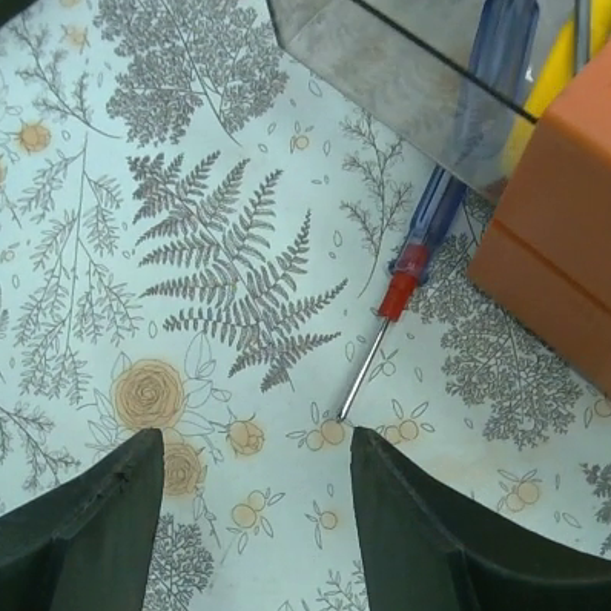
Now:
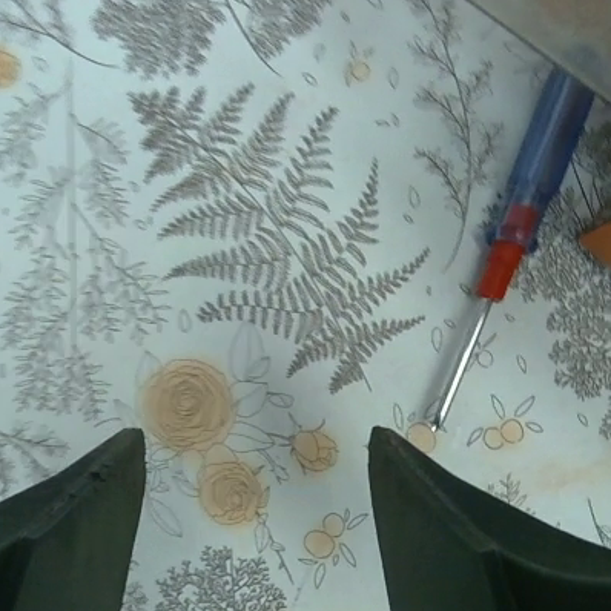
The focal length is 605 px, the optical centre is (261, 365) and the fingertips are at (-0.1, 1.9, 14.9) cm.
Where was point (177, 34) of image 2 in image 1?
[166, 114]
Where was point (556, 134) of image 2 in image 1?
[444, 190]
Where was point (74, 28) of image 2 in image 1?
[92, 110]
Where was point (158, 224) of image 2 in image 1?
[139, 255]
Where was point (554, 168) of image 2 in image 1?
[444, 216]
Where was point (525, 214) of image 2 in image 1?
[417, 251]
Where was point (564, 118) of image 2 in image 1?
[449, 179]
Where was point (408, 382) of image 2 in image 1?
[325, 385]
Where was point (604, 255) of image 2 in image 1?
[488, 288]
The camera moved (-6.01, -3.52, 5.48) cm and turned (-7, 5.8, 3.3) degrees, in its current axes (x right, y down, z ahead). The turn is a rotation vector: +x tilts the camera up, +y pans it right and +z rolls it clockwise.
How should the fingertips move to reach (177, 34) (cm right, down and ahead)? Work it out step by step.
Match in image 1: (166, 114)
Lens distortion: small
With the camera's turn undone = (166, 114) rotated by (7, -5.8, -3.3) degrees = (76, 23)
Disparity in x = 76 - 177 = -101 px
Pixels from centre = 76 - 261 = -185 px
Depth = (focal length × move right - pixels from centre × move ahead) / disparity = (605 × (-6.01) - (-185) × 5.48) / (-101) = (-3636.05 - (-1013.8)) / (-101) = -2622.25 / (-101) = 26.0 cm
Right of the camera ≈ -3.7 cm
Down from the camera ≈ -14.4 cm
Offset = (right, down, depth) - fingertips = (-3.7, -14.4, 26.0) - (-0.1, 1.9, 14.9) = (-3.6, -16.3, 11.1) cm
Between the fingers? no
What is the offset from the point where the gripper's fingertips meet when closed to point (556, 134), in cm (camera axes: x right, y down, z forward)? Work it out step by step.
Match in image 1: (444, 190)
Lens distortion: small
With the camera's turn undone = (444, 190) rotated by (7, -5.8, -3.3) degrees = (373, 103)
Disparity in x = 373 - 556 = -183 px
Pixels from centre = 373 - 261 = 112 px
Depth = (focal length × move right - pixels from centre × move ahead) / disparity = (605 × (-6.01) - 112 × 5.48) / (-183) = (-3636.05 - 613.76) / (-183) = -4249.81 / (-183) = 23.2 cm
Right of the camera ≈ 11.4 cm
Down from the camera ≈ -9.0 cm
Offset = (right, down, depth) - fingertips = (11.4, -9.0, 23.2) - (-0.1, 1.9, 14.9) = (11.5, -10.9, 8.3) cm
Between the fingers? no
